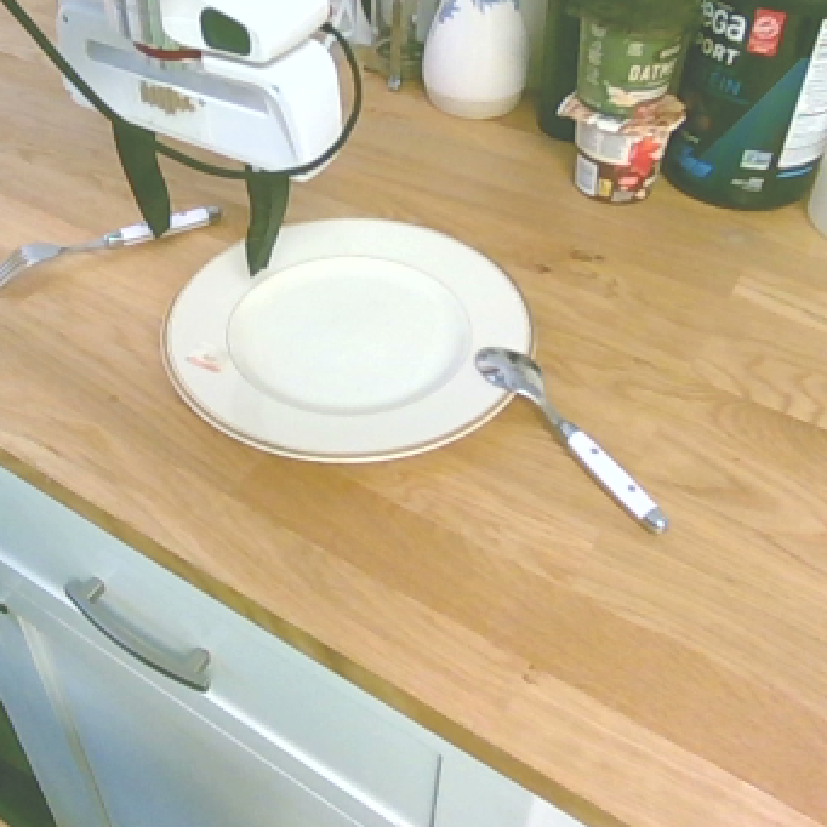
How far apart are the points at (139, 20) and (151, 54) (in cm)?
3.0
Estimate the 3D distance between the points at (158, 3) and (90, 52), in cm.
10.9
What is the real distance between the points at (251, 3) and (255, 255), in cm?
18.1
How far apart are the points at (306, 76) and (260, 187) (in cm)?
9.3
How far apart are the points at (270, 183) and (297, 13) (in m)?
0.114
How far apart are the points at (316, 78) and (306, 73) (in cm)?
0.8
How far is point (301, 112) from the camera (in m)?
0.529
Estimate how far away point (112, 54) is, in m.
0.593
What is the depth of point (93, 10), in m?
0.578
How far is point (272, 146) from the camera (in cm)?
55.9
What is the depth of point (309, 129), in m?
0.536
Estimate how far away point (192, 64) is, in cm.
56.1
